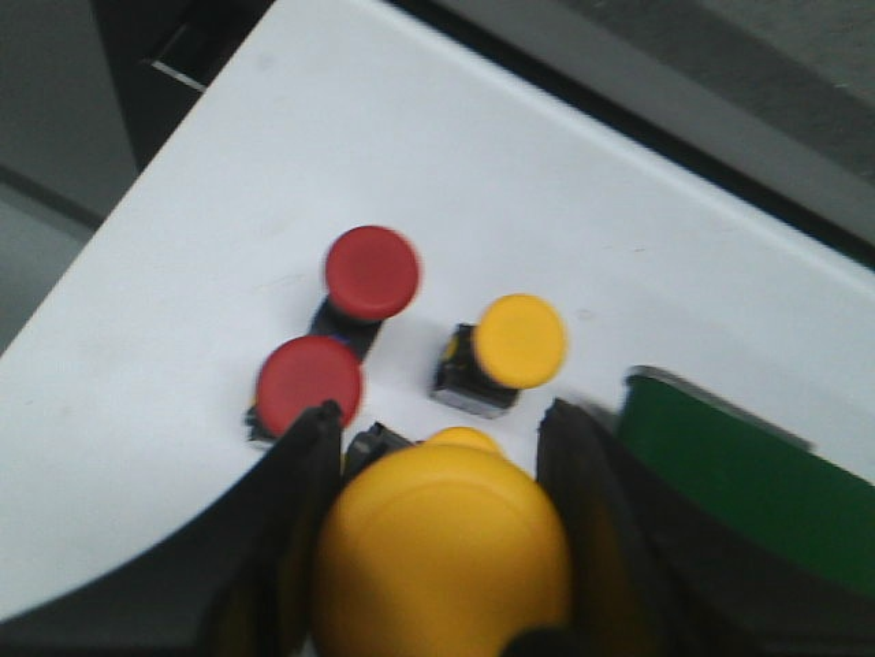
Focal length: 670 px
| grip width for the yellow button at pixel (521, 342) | 3.7 centimeters |
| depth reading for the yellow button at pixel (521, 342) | 25.9 centimeters |
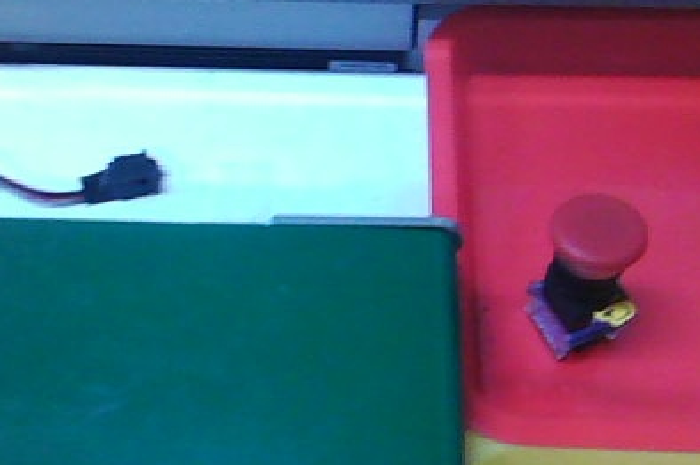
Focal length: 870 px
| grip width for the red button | 3.7 centimeters |
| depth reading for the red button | 35.1 centimeters |
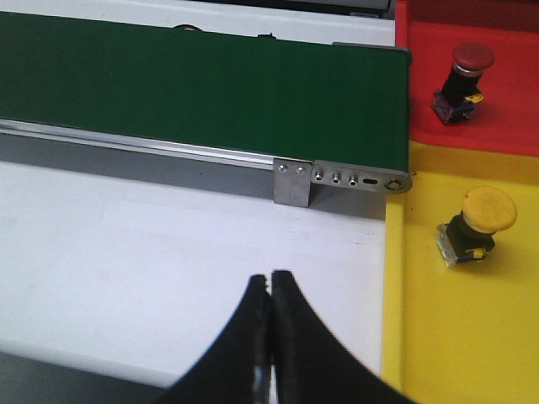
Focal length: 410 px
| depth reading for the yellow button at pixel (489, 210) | 30.3 centimeters |
